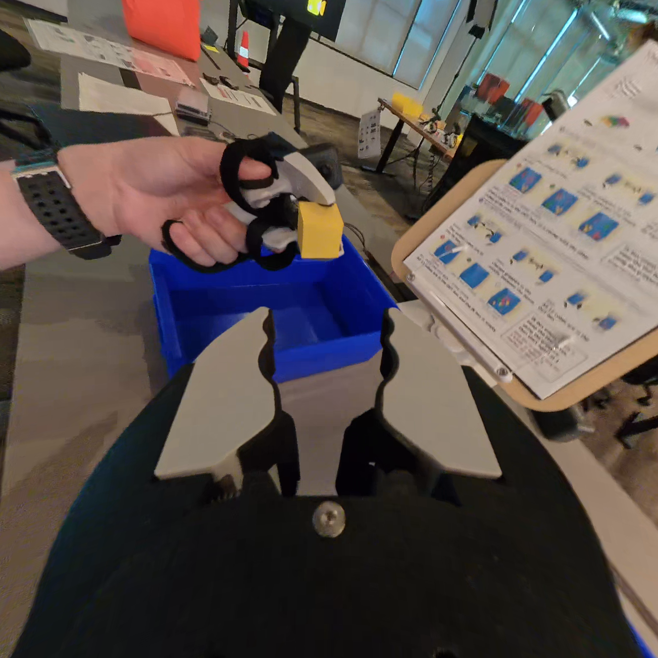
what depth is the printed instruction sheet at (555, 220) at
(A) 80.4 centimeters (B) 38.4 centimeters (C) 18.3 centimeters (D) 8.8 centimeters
B
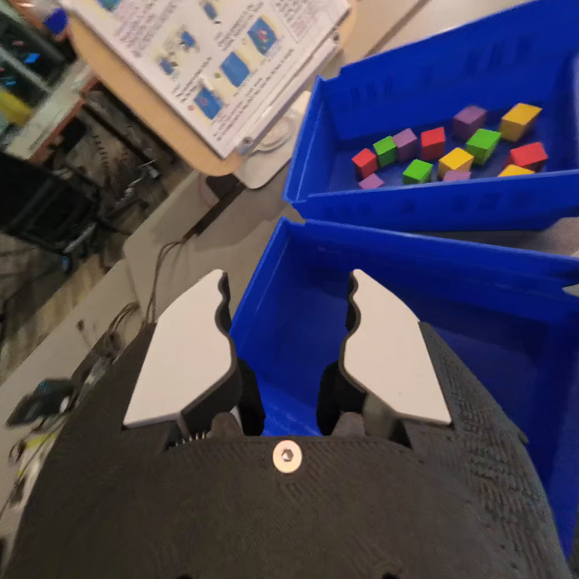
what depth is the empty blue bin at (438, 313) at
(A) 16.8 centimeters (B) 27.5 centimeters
B
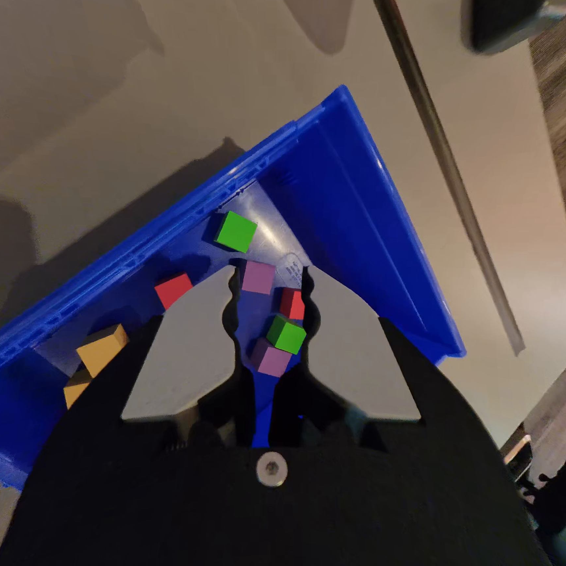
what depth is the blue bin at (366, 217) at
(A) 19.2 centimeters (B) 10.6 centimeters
A
